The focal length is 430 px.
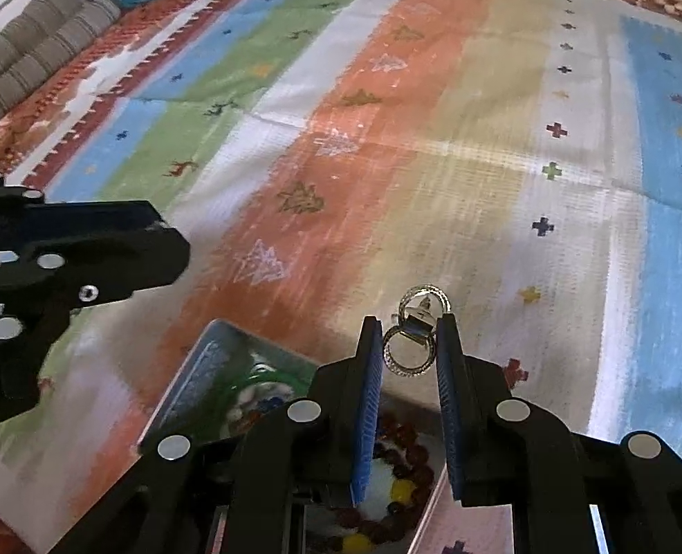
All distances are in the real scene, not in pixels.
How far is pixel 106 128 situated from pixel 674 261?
0.618 meters

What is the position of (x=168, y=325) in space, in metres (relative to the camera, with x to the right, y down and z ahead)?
(-0.128, 0.038, 0.297)

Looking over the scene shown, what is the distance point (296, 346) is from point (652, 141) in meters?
0.366

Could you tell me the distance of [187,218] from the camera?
0.351 m

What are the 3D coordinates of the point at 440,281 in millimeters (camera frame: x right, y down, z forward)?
(68, 4, 286)

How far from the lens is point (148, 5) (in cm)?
66.9

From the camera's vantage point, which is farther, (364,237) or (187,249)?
(364,237)

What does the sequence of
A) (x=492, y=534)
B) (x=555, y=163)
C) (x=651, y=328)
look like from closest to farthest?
1. (x=492, y=534)
2. (x=651, y=328)
3. (x=555, y=163)

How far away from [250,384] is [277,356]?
0.053m

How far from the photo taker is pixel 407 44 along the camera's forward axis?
437 mm

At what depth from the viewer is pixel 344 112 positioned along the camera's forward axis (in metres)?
0.391

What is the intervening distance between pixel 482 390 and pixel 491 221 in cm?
23.5

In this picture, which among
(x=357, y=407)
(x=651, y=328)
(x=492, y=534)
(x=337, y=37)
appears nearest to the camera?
(x=357, y=407)

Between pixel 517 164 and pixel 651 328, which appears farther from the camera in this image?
pixel 517 164

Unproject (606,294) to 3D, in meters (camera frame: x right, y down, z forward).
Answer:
(0.180, 0.016, 0.251)

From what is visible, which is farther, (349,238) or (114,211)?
(349,238)

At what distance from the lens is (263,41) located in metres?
0.493

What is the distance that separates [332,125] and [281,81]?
0.107 metres

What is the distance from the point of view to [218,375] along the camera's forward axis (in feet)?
0.775

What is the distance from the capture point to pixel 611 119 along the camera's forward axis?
329 mm

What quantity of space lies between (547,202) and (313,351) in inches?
8.13

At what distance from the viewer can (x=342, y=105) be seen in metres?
0.397

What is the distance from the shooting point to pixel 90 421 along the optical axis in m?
0.261
